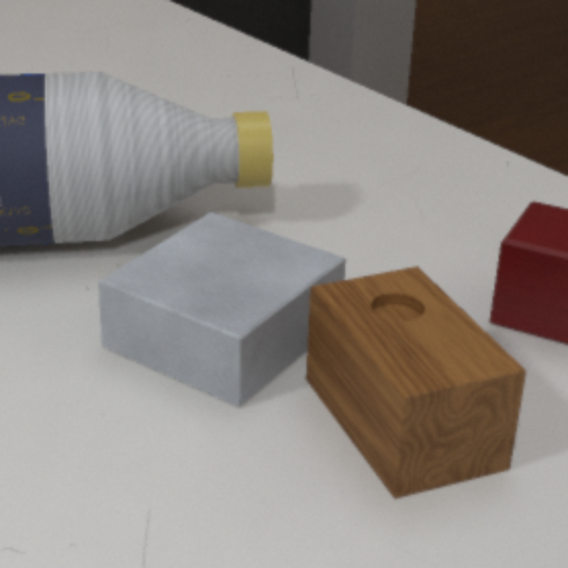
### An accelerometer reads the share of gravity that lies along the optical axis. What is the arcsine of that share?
about 31°

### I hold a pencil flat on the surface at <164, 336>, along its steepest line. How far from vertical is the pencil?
about 0°

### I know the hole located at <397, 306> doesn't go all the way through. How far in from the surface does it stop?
about 0.4 cm

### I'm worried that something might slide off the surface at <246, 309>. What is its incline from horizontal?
about 0°

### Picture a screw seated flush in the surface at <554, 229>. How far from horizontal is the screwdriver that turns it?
about 90°

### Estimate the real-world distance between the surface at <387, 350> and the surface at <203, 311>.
about 6.4 cm

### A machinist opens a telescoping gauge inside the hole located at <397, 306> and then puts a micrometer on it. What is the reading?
about 1.6 cm

